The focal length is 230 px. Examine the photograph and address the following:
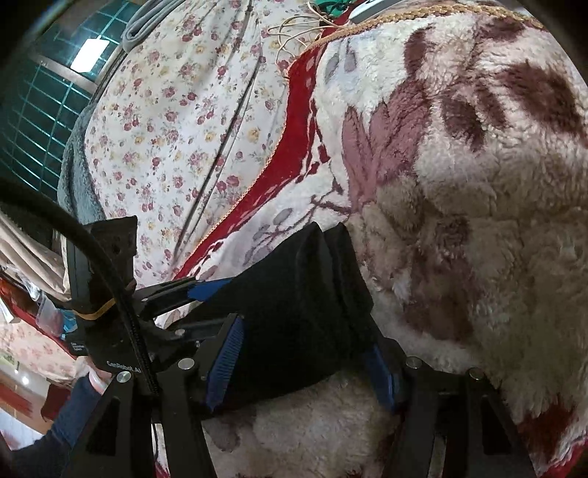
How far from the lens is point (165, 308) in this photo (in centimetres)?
18.9

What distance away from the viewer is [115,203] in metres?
0.474

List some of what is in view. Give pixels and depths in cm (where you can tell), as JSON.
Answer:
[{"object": "green tiled wall", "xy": [33, 110]}, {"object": "flowered sheet", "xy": [176, 121], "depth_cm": 39.5}]

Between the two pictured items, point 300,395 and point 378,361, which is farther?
point 300,395

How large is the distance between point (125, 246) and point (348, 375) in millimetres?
200

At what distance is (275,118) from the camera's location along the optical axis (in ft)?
1.144

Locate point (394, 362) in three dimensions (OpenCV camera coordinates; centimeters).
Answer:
(3.9, 4.0, 7.6)

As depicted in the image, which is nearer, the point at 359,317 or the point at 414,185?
the point at 414,185

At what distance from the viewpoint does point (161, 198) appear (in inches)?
17.65

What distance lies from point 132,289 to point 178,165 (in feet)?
1.157

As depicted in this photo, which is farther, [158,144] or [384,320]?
[158,144]

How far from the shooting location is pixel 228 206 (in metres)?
0.442

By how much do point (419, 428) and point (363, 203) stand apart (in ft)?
0.508

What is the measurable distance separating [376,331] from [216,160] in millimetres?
418

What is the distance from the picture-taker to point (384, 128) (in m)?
0.102

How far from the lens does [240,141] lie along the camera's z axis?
0.371 m

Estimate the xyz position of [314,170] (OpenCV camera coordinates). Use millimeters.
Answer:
(23, -115, 270)

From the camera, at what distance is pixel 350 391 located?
0.104 metres
